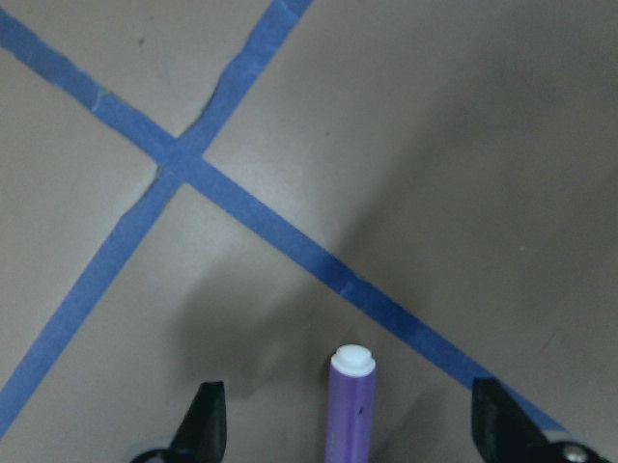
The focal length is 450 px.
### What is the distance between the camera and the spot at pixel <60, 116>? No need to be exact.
About 15 cm.

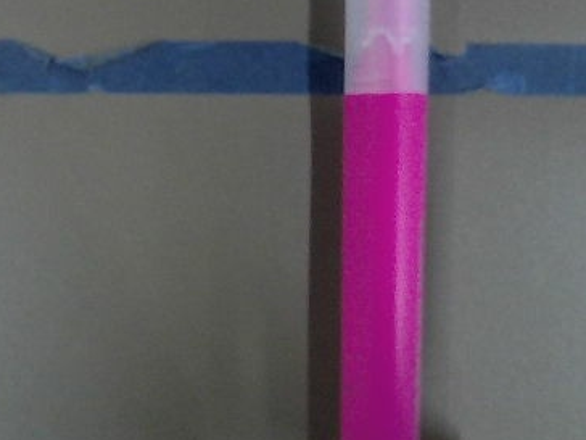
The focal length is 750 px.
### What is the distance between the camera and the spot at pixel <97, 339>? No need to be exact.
About 15 cm.

